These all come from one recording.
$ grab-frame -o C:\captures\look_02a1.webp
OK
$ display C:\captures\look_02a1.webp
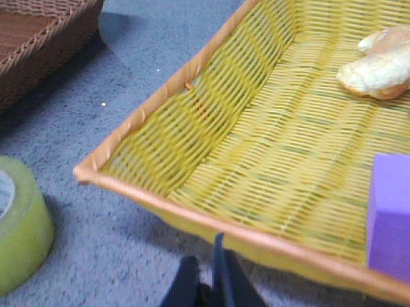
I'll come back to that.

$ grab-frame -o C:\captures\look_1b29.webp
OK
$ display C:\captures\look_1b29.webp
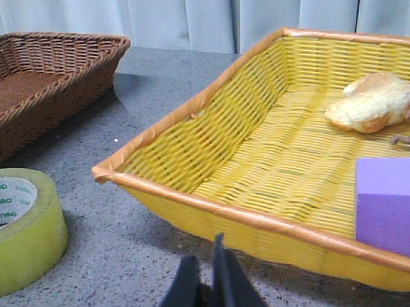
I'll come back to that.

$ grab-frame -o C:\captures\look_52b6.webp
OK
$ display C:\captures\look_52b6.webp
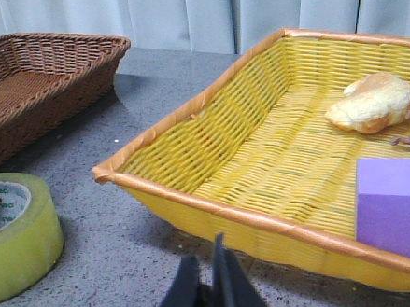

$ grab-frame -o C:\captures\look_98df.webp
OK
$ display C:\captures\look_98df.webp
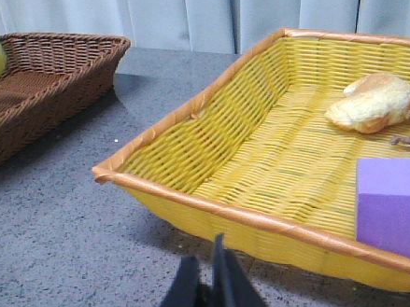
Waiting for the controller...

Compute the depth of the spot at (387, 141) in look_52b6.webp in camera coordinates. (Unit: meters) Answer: 0.487 metres
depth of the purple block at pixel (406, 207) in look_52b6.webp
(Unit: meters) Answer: 0.293 metres
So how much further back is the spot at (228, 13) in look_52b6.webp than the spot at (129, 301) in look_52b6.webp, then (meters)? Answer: 0.441 metres
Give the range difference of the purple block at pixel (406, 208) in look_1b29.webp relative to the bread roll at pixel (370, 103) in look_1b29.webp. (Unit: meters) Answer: -0.185 metres
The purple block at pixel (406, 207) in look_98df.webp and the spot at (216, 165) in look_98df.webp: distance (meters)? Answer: 0.205 metres
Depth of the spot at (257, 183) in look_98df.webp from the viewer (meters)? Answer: 0.434 metres
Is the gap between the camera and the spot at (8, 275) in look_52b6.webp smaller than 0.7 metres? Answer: Yes
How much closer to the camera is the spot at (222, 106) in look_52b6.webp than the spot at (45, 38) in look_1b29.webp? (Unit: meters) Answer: 0.214 metres
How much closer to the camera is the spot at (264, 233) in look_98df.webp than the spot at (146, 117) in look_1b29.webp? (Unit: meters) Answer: 0.297 metres
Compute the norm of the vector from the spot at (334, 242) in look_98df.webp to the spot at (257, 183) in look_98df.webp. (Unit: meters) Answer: 0.165 metres
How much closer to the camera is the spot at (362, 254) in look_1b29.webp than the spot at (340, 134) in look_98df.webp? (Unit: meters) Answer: 0.239 metres
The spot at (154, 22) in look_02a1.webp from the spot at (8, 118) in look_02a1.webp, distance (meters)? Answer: 0.249 metres
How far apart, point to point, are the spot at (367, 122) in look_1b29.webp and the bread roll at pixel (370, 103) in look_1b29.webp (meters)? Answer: 0.020 metres
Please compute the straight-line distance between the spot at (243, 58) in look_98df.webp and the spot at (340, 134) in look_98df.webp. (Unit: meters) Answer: 0.147 metres
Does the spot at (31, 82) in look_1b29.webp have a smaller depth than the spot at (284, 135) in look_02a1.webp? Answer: No
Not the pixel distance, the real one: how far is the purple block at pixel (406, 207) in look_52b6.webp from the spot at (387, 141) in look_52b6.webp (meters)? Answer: 0.209 metres
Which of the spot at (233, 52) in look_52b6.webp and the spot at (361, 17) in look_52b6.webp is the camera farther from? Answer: The spot at (233, 52) in look_52b6.webp
